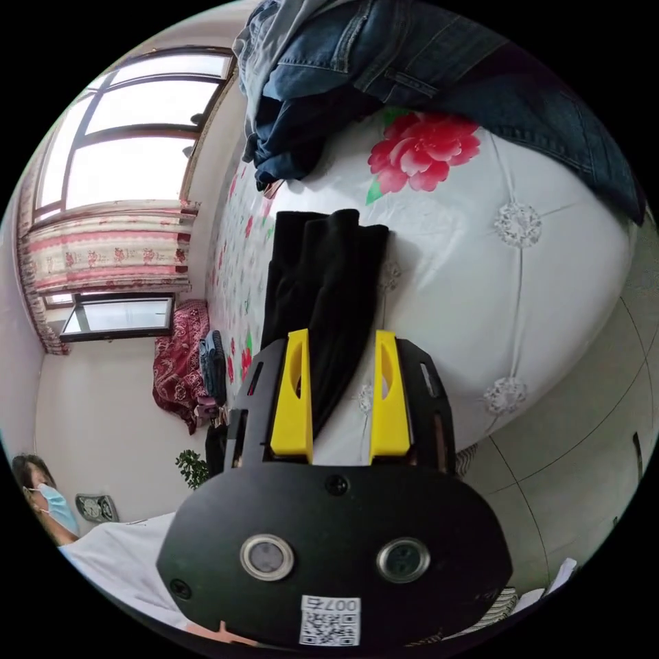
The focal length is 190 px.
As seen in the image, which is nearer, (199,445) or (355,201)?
(355,201)

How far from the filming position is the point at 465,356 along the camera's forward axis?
0.137 metres

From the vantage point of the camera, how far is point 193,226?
1.545 metres

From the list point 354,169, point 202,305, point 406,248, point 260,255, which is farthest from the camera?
point 202,305

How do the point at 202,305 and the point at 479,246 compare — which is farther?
the point at 202,305

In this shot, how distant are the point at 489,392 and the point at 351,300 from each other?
0.516 ft

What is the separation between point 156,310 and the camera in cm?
188.4

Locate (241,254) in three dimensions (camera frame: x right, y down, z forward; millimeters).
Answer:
(-361, -338, 723)

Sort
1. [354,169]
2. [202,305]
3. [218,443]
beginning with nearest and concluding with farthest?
[354,169] < [218,443] < [202,305]

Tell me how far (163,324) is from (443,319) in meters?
2.642

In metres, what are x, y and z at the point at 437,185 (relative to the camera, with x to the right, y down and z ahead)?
(0.110, -0.148, 0.139)

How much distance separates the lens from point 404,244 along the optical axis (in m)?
0.178

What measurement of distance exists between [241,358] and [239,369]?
0.088 meters

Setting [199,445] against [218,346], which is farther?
[199,445]

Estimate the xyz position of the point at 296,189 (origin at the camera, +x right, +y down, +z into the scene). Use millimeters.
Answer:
(-67, -321, 353)

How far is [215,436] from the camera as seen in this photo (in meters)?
1.082

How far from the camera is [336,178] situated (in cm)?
25.4

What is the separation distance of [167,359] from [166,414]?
2.203ft

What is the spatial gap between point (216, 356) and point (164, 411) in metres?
1.503

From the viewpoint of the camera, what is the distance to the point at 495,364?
4.59 inches

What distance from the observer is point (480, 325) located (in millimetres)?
126

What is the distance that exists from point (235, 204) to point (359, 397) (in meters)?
1.300

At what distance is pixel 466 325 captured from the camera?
136 mm
